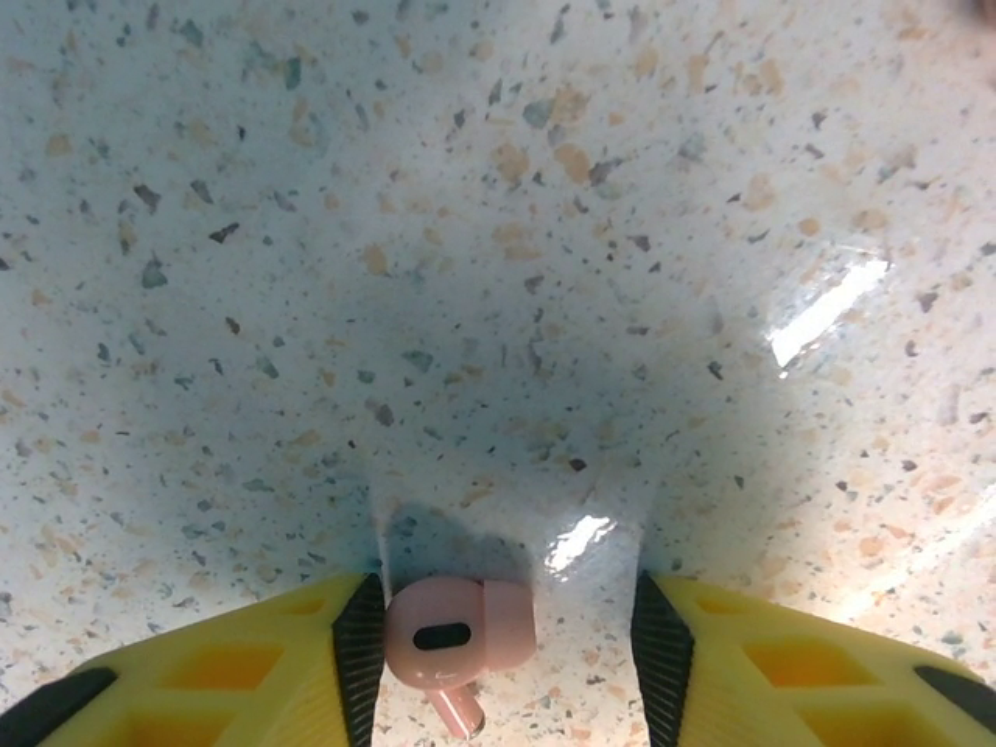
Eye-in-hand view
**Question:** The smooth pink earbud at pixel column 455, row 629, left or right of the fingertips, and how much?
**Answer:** left by 0.8 centimeters

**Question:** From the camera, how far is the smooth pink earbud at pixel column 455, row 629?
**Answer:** 8.4 centimeters

